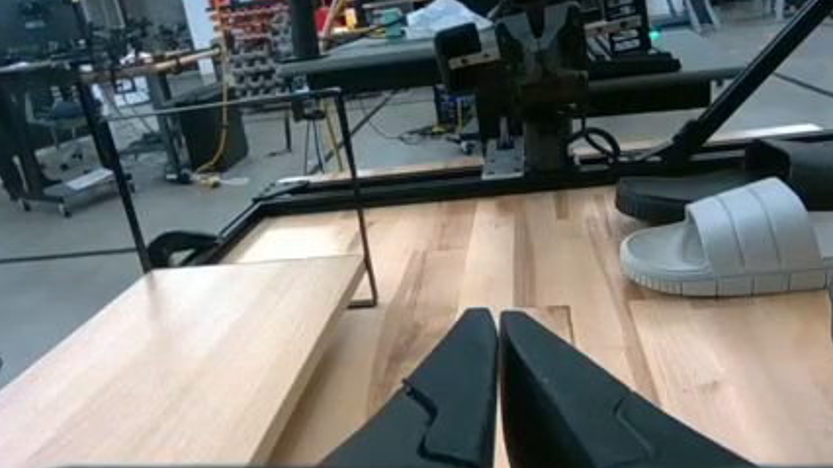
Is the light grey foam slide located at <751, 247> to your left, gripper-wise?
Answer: No.
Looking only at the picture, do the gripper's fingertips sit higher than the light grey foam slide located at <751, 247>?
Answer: No.
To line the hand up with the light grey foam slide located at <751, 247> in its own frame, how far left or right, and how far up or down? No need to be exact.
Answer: The alignment correction needed for the light grey foam slide located at <751, 247> in the gripper's frame is 0.22 metres right and 0.12 metres down.
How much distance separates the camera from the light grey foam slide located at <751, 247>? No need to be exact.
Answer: The light grey foam slide located at <751, 247> sits about 0.45 metres away.
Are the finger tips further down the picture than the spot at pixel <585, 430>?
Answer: No.
